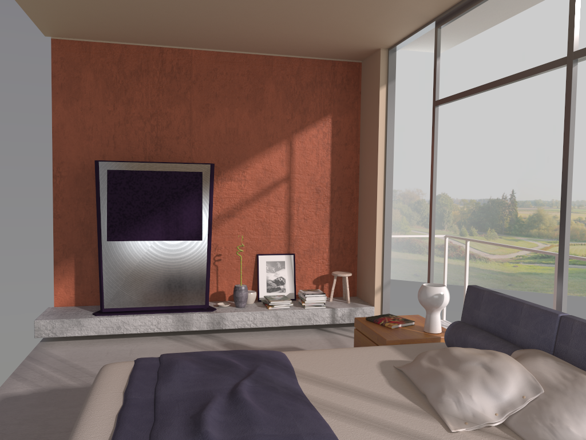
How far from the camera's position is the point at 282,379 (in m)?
2.64

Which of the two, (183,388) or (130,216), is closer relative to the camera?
(183,388)

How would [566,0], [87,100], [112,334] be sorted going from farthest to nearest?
[566,0], [87,100], [112,334]

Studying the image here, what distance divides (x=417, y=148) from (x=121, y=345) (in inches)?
752

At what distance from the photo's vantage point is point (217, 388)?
2.46 meters

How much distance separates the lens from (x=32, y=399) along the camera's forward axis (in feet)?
12.3

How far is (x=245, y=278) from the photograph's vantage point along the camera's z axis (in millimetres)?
5996

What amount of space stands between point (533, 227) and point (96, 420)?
21.0m

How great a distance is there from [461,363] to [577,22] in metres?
2.15

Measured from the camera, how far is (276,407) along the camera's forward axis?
89.8 inches

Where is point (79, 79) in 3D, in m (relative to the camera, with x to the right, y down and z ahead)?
(-2.30, -1.51, 5.46)

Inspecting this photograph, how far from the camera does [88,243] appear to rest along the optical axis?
18.3ft

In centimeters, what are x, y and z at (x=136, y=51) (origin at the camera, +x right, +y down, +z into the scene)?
(-172, -185, 558)

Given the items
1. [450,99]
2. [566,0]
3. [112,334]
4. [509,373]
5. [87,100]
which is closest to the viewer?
[509,373]

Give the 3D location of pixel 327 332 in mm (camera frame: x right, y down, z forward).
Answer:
(382, 1255, 5691)

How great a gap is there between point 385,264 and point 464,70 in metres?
18.0

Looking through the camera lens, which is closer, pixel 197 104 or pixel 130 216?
pixel 130 216

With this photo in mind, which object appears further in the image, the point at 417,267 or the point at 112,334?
the point at 417,267

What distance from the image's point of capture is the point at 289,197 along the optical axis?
19.9ft

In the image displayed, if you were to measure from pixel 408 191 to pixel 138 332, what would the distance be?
737 inches

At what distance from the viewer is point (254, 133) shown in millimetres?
5925

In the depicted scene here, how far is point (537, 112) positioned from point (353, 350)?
19948 mm

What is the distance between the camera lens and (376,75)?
572 cm
